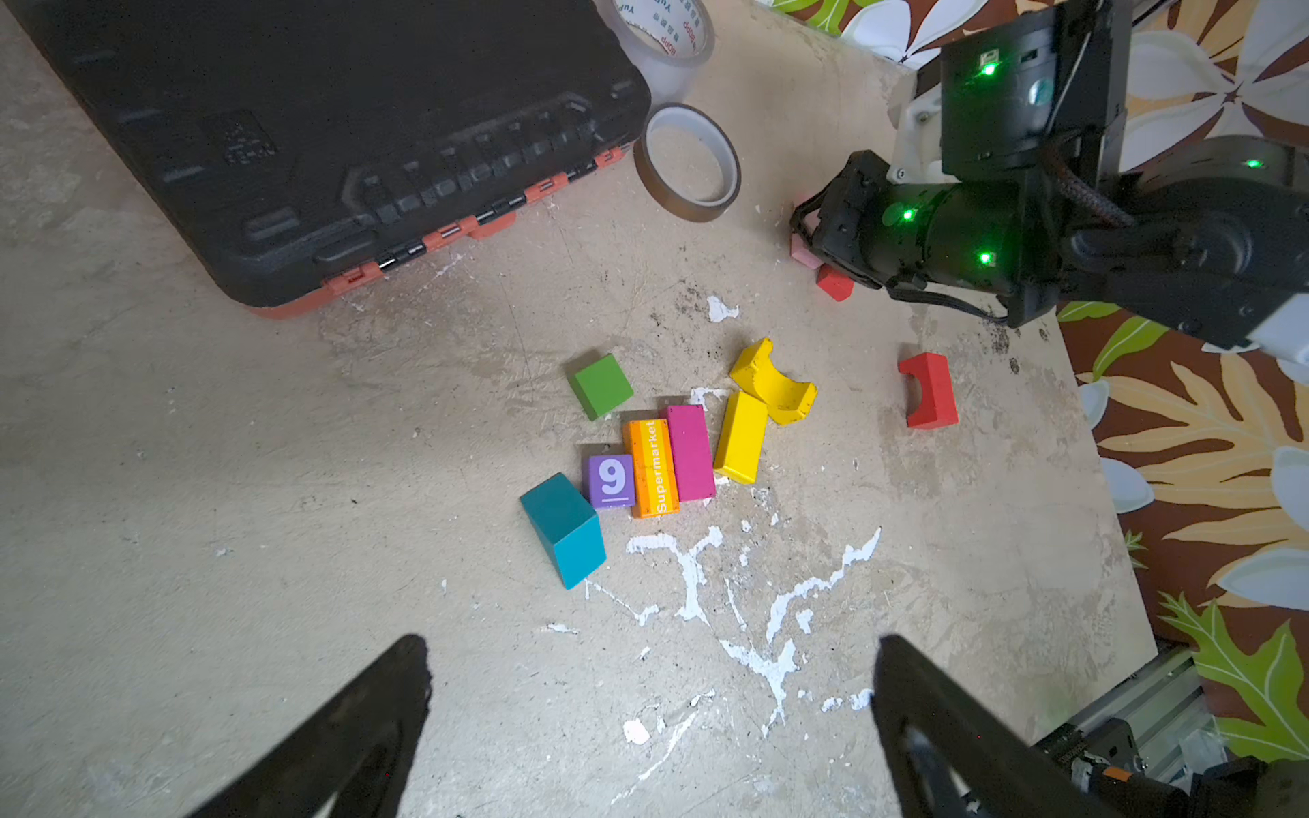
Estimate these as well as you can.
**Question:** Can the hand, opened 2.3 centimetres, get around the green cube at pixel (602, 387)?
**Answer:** Nope.

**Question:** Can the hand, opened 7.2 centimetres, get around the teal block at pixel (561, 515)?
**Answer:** Yep.

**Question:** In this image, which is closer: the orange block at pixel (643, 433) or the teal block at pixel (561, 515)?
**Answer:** teal block

